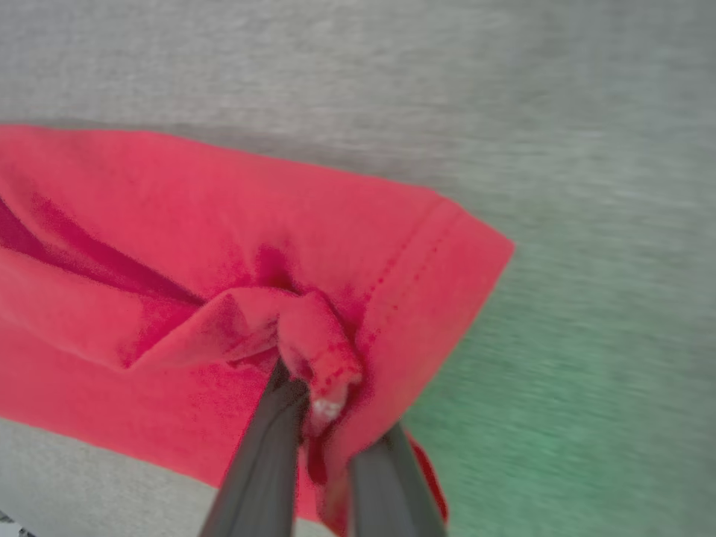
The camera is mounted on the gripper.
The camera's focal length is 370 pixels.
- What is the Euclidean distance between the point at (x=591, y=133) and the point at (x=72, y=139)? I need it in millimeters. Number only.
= 158
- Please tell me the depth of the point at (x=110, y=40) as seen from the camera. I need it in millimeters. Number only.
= 122
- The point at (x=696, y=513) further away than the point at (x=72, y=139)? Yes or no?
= no
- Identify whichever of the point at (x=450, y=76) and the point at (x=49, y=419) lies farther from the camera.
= point at (x=49, y=419)
